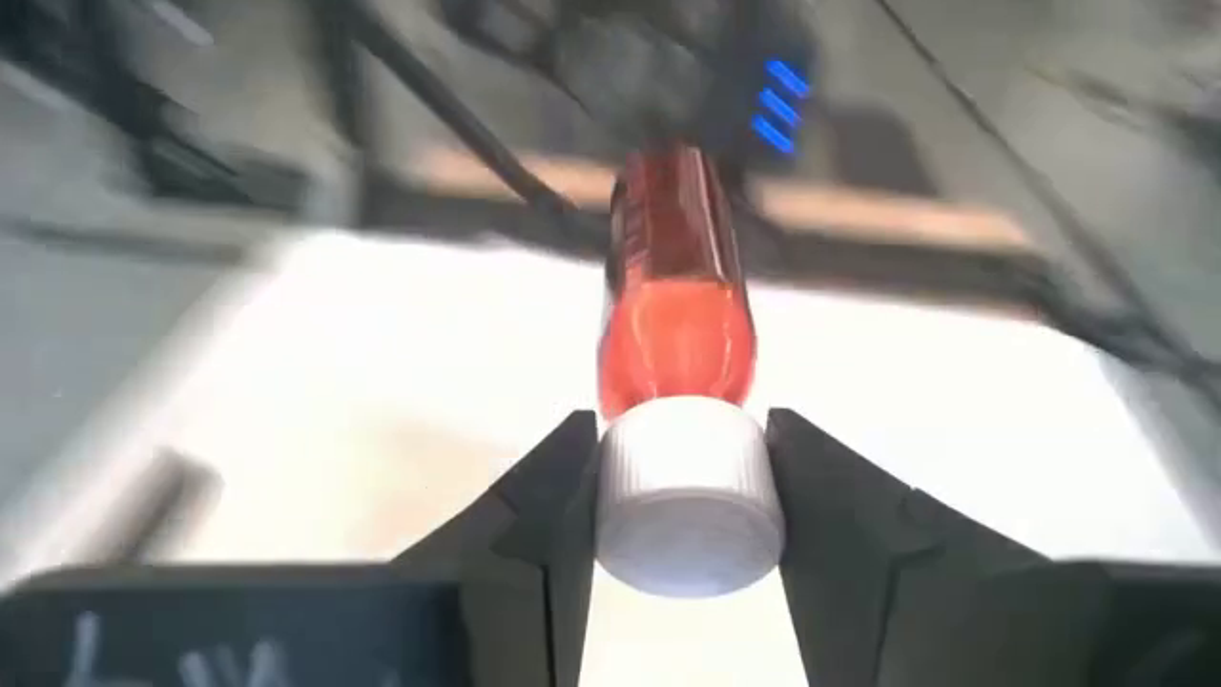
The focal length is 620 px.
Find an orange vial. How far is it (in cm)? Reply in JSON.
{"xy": [689, 506], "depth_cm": 8.1}
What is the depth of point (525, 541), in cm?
6.6
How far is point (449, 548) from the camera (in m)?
0.063
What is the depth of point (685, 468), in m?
0.082
